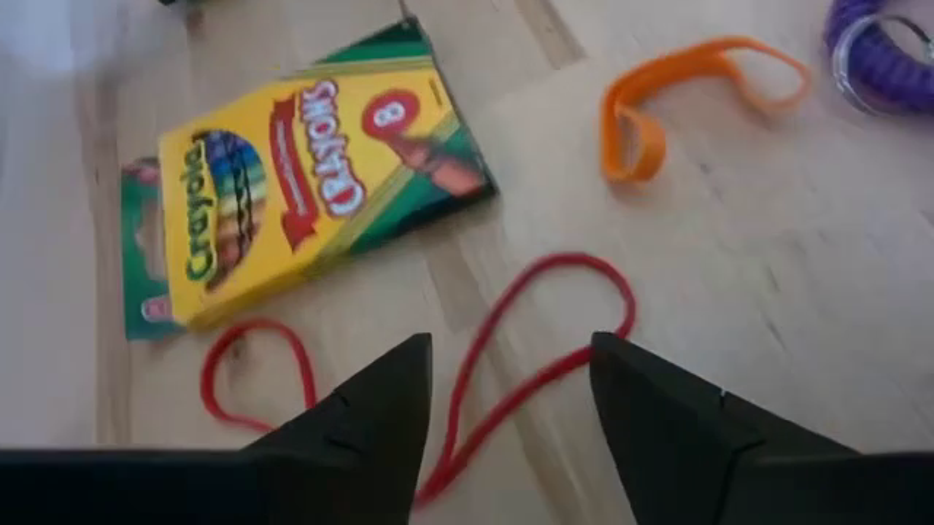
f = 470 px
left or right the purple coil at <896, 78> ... right
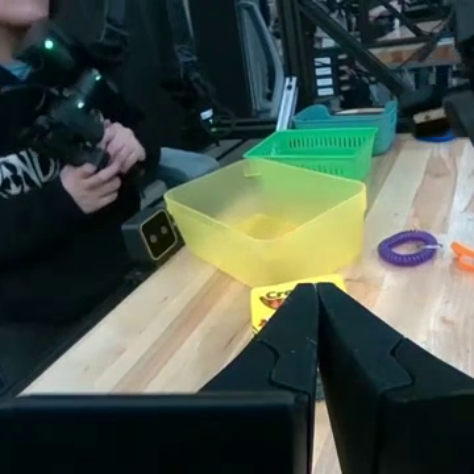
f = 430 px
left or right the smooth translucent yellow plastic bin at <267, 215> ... left
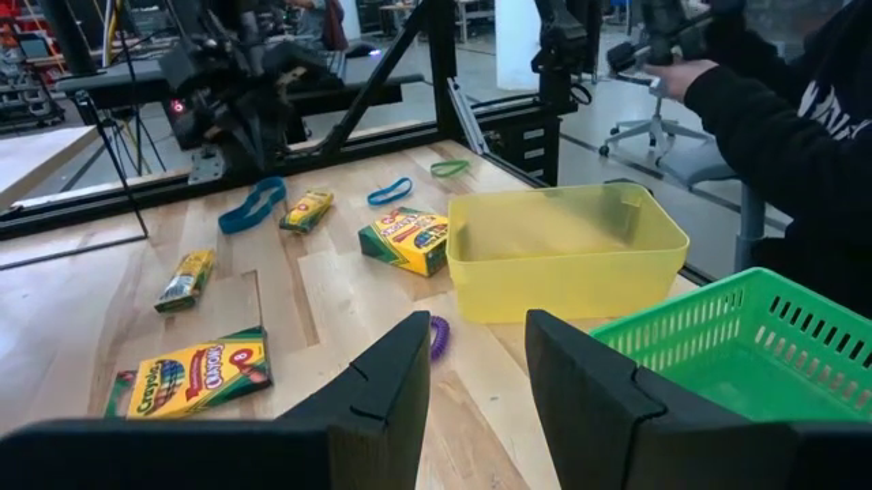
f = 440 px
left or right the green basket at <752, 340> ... right
